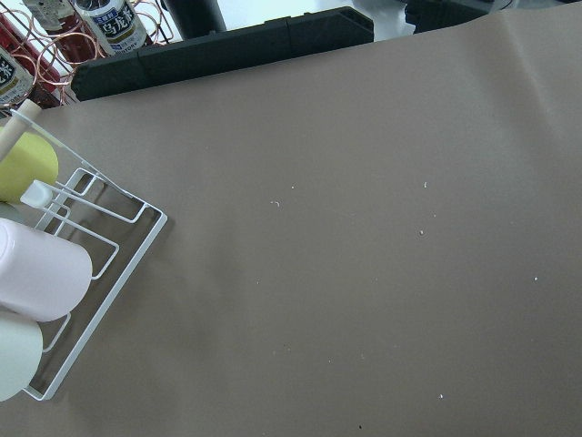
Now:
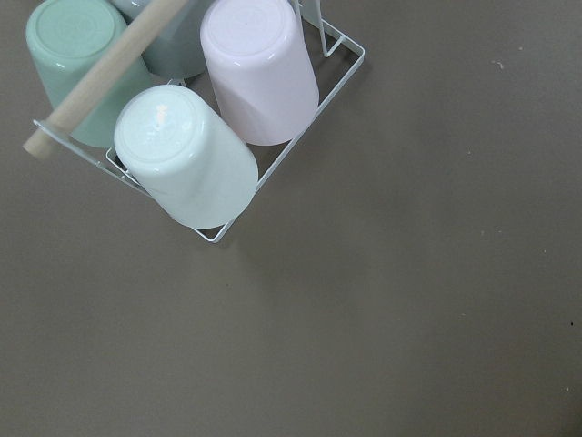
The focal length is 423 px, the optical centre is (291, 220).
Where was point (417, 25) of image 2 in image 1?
[209, 182]
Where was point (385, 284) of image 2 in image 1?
[194, 415]
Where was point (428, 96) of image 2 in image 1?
[221, 239]
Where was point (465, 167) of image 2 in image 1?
[255, 296]
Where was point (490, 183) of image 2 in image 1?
[277, 307]
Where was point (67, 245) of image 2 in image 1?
out of view
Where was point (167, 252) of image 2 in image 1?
[9, 414]
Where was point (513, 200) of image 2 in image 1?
[297, 319]
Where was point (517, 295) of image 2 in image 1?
[309, 407]
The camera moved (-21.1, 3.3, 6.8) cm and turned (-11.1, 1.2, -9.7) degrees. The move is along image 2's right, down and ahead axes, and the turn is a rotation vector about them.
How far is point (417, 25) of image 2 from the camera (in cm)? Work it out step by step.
In image 1: (209, 182)
Lens distortion: small
With the camera's turn undone = (209, 182) rotated by (11.1, -1.2, 9.7) degrees = (211, 82)
Parallax in x = 211 - 417 = -206 px
Pixels from centre = 211 - 291 = -80 px
Depth = (focal length * move right - pixels from centre * move ahead) / parallax = (423 * (-21.1) - (-80) * 6.8) / (-206) = (-8925.3 - (-544)) / (-206) = -8381.3 / (-206) = 40.7 cm
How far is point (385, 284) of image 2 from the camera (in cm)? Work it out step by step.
In image 1: (194, 415)
Lens distortion: small
With the camera's turn undone = (194, 415) rotated by (11.1, -1.2, 9.7) degrees = (168, 306)
Parallax in x = 168 - 385 = -217 px
Pixels from centre = 168 - 291 = -123 px
Depth = (focal length * move right - pixels from centre * move ahead) / parallax = (423 * (-21.1) - (-123) * 6.8) / (-217) = (-8925.3 - (-836.4)) / (-217) = -8088.9 / (-217) = 37.3 cm
